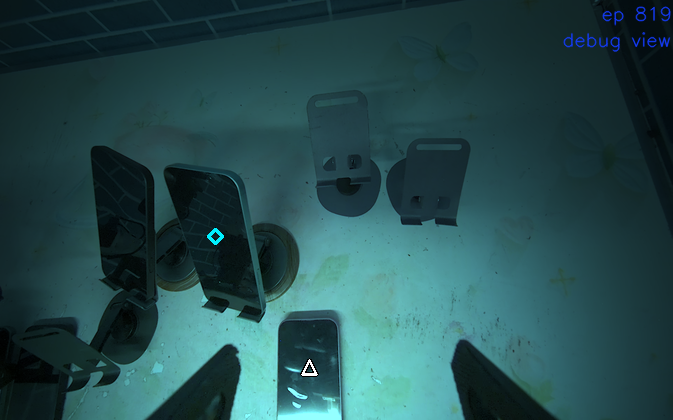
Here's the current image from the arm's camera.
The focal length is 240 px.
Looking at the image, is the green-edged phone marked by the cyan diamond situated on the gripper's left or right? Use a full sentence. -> With respect to the fingers, the green-edged phone marked by the cyan diamond is located on the left.
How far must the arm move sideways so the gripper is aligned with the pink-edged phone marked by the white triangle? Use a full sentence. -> The arm's lateral step to align the jaws with the pink-edged phone marked by the white triangle is 3.5 cm left.
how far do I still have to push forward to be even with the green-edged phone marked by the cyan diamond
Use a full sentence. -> The fingertips would draw level with the green-edged phone marked by the cyan diamond after a forward move of 12.5 cm.
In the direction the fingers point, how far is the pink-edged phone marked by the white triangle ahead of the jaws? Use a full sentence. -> The approach depth from the fingertips to the pink-edged phone marked by the white triangle is about 10.6 cm.
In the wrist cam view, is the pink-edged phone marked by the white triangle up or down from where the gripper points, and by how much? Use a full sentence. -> The gripper's vertical error to the pink-edged phone marked by the white triangle, expressed in its own frame, is 16.9 cm down.
